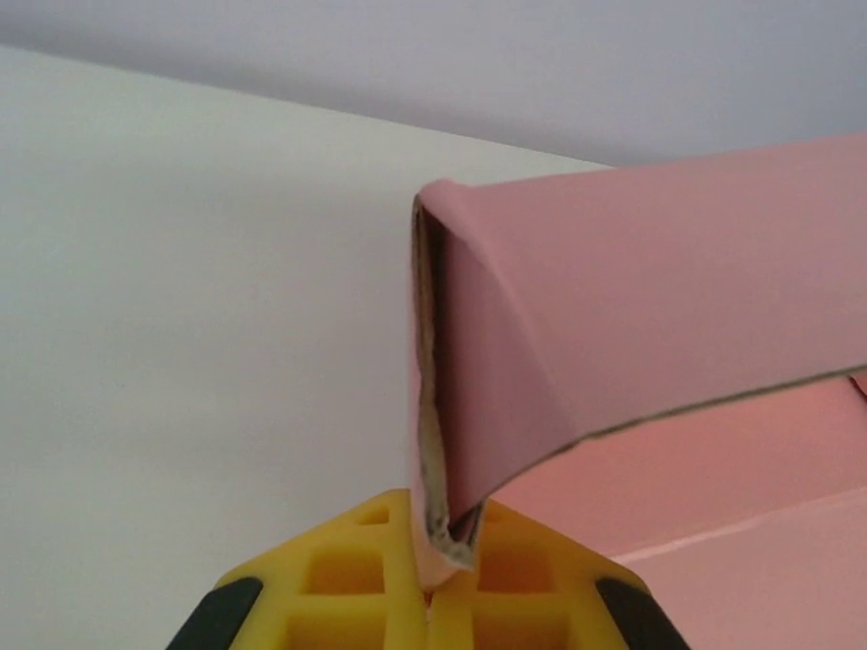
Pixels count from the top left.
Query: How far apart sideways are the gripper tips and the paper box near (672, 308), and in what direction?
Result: 2.6 centimetres to the right
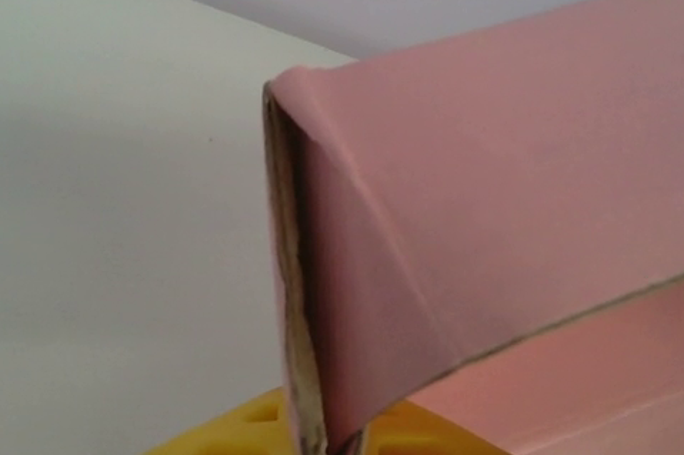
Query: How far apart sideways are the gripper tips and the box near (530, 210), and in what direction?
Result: 2.1 centimetres to the right
